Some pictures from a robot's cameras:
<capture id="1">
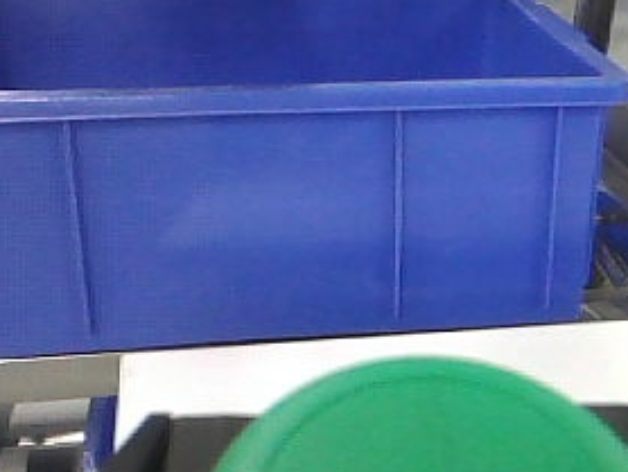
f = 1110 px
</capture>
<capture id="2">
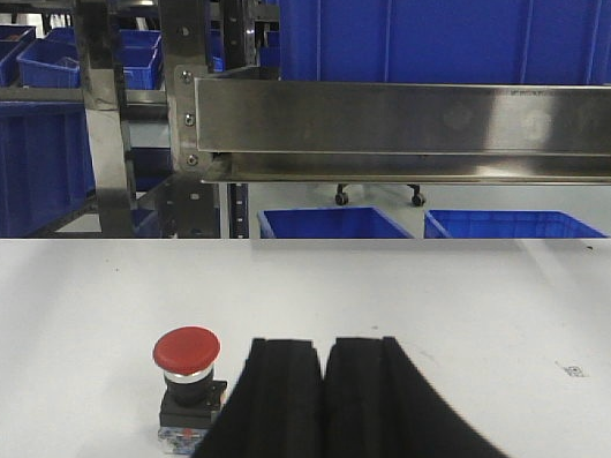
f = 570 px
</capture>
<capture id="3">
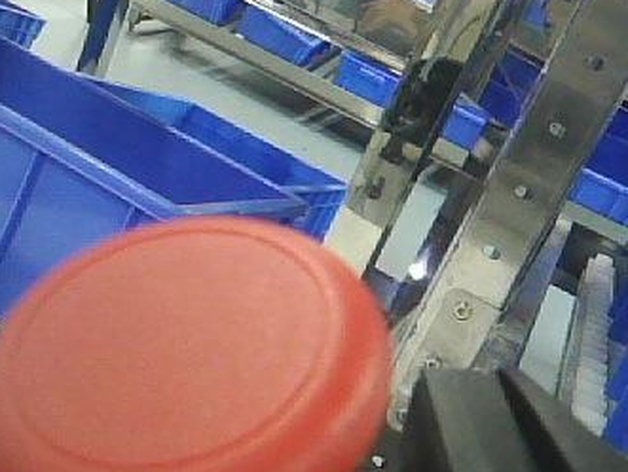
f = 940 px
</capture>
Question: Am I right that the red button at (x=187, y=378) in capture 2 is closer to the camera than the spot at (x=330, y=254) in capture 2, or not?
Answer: Yes

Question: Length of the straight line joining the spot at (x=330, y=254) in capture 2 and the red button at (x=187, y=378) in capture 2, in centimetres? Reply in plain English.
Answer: A string stretched from the spot at (x=330, y=254) in capture 2 to the red button at (x=187, y=378) in capture 2 would measure 27.4 centimeters.

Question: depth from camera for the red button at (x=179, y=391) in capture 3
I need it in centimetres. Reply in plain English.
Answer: The camera sees the red button at (x=179, y=391) in capture 3 at a depth of 7.8 centimeters.

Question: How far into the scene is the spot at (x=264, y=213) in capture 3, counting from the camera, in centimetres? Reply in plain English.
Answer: The spot at (x=264, y=213) in capture 3 has a depth from the camera of 90.4 centimeters.

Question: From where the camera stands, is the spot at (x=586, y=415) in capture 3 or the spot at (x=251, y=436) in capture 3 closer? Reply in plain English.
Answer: Between the spot at (x=586, y=415) in capture 3 and the spot at (x=251, y=436) in capture 3, the lens is nearest to the spot at (x=251, y=436) in capture 3.

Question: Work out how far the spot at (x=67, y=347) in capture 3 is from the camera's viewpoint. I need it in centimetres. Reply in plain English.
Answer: The distance from the camera to the spot at (x=67, y=347) in capture 3 is 8.3 centimeters.

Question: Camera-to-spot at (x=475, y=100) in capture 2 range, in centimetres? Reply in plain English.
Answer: The camera is separated from the spot at (x=475, y=100) in capture 2 by 55.9 centimeters.

